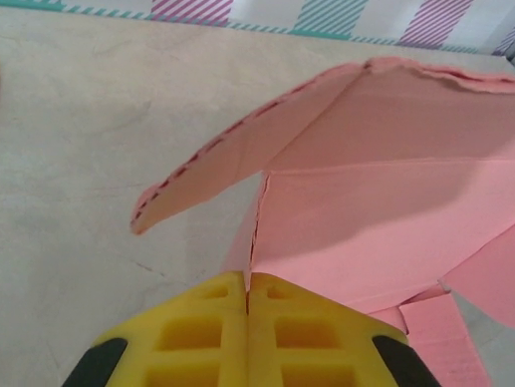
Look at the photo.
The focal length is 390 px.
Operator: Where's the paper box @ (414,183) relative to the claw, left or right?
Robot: right
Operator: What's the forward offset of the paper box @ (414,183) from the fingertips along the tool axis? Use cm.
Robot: 3.2 cm
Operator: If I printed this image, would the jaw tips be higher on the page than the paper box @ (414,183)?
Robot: no
